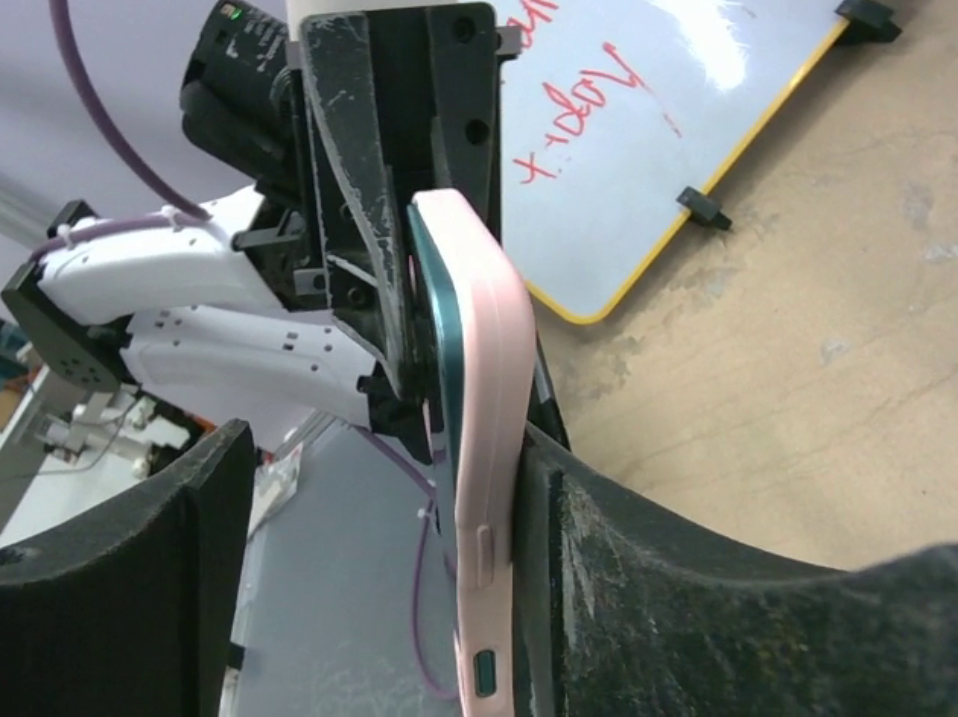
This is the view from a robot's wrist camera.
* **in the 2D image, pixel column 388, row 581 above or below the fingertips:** below
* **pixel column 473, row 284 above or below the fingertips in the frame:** above
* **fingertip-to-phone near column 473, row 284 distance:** 5 cm
